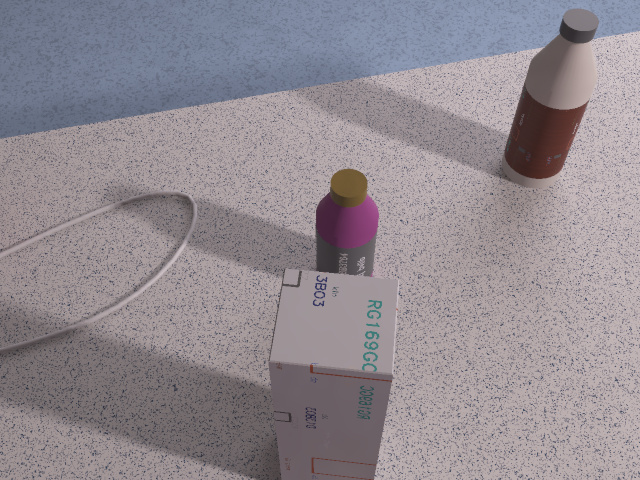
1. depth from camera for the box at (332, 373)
0.432 metres
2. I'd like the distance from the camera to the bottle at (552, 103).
0.692 metres
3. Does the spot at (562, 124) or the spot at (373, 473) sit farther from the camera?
the spot at (562, 124)
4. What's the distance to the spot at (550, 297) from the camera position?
0.709 metres
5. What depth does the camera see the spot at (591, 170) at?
0.800 metres
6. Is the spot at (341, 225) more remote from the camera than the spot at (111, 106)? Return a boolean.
false
